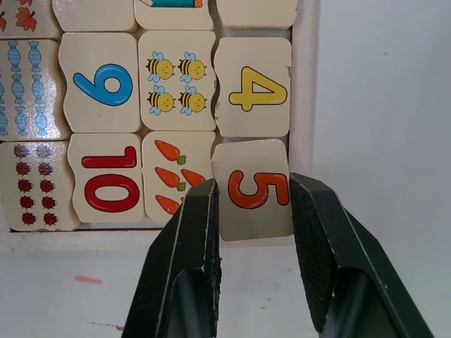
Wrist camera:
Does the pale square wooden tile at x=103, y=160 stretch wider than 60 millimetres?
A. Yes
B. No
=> B
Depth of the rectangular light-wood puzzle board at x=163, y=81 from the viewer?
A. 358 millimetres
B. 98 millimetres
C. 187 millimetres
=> B
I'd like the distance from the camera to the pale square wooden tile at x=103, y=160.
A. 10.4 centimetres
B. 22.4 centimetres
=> A
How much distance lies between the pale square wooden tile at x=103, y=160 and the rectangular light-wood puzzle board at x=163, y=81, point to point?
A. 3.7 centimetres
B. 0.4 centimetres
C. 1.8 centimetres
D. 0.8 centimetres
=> A
